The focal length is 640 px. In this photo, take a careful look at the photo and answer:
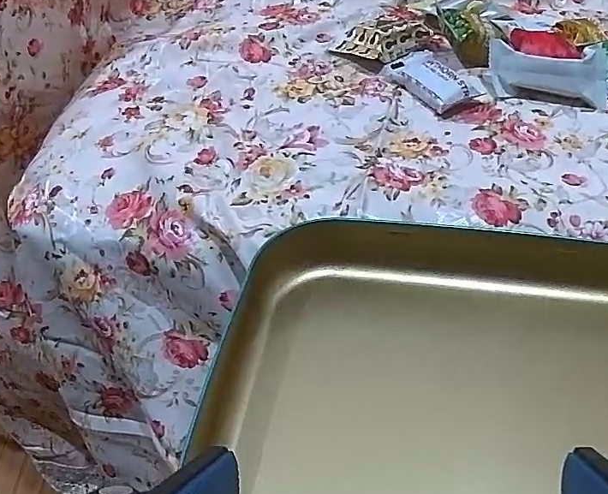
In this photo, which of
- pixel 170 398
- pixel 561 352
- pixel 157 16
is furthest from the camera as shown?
pixel 157 16

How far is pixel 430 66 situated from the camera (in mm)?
400

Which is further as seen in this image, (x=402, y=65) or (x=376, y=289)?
(x=402, y=65)

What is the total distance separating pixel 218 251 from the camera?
13.18 inches

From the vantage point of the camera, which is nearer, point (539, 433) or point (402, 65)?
point (539, 433)

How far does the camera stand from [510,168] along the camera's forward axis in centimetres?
34.6

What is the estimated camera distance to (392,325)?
303 millimetres

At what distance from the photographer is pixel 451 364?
0.936 feet

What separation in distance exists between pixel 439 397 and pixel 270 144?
0.184 metres

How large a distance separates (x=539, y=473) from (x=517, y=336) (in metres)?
0.073

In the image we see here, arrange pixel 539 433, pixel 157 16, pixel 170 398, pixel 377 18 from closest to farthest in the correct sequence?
pixel 539 433 → pixel 170 398 → pixel 377 18 → pixel 157 16

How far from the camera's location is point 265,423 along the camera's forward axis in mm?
270

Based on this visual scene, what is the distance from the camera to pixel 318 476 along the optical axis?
0.251 meters

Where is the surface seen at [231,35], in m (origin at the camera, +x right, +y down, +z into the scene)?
(-0.057, -0.157, 0.457)

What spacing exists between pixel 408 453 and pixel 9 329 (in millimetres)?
313

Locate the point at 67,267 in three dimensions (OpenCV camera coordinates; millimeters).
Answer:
(-140, 10, 360)

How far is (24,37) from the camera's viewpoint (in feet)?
1.387

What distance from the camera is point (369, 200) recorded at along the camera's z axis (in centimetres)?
33.3

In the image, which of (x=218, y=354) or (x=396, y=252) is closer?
(x=218, y=354)

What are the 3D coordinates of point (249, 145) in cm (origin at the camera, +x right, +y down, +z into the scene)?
(-3.3, -6.0, 37.4)

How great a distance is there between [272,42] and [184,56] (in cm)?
6.6

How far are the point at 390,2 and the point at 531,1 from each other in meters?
0.122

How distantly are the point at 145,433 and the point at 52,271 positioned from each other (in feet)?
0.419
